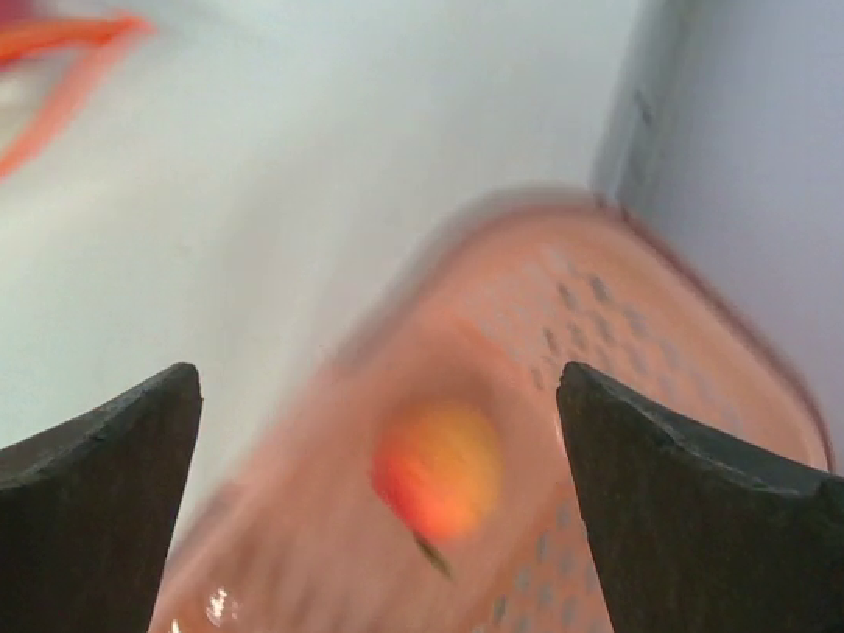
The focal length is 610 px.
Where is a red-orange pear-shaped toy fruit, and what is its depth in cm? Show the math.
Pixel: (438, 459)
Edges: (436, 402), (436, 542)
Apparent size = 542 - 402 = 140 px
Real size ≈ 8.2 cm
Distance from the camera = focal length · real size / apparent size = 610 · 8.2 / 140 = 35.7 cm
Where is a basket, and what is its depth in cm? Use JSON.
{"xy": [299, 580], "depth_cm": 35.2}
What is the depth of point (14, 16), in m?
0.34
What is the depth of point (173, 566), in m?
0.34
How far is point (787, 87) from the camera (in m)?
0.39
